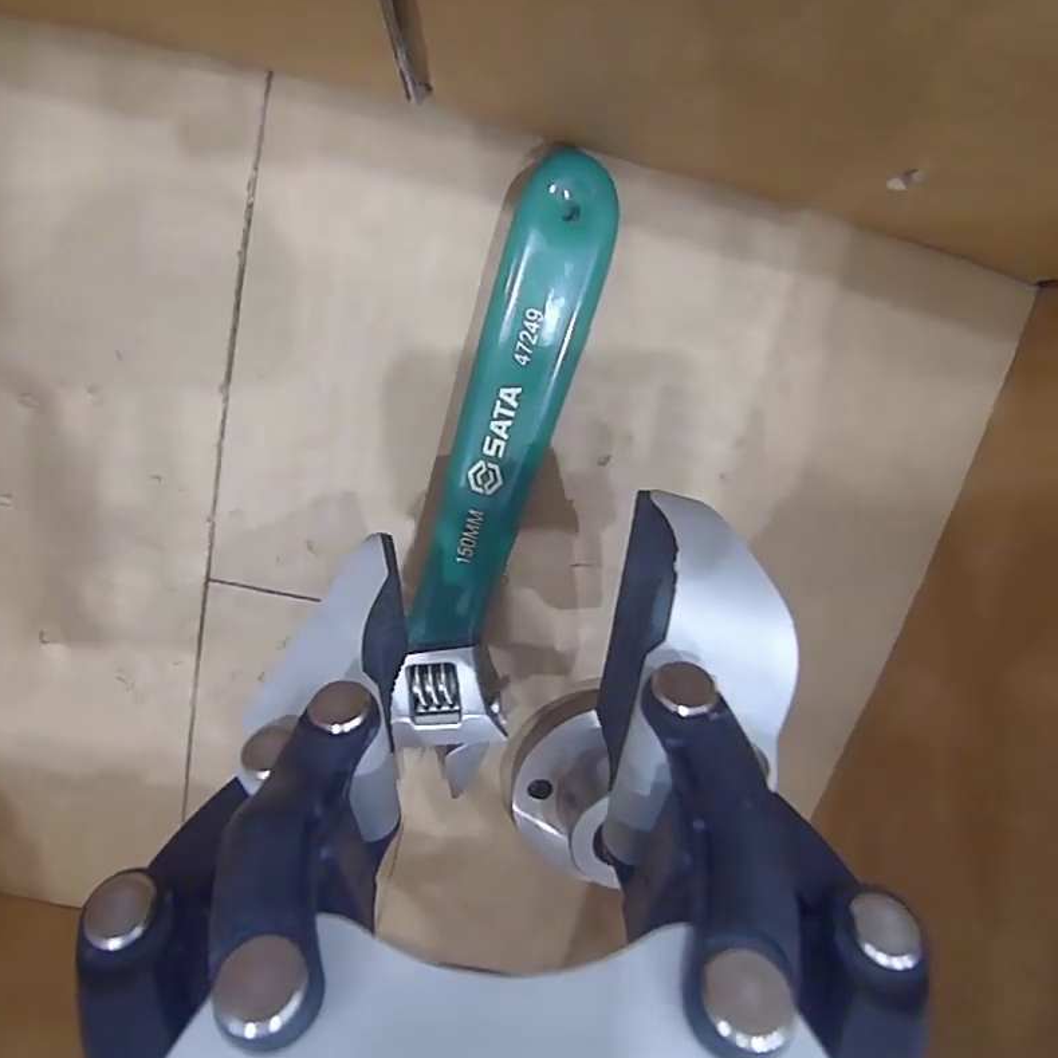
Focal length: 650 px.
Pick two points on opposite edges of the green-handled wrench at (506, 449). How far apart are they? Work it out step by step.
Actual size ≈ 12.9 cm
Endpoints: (440, 749), (572, 151)
Apparent size = √((572 - 440)² + (749 - 151)²) = 612 px
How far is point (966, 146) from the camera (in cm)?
8.2
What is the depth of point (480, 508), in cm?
14.0
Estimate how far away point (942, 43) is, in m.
0.061
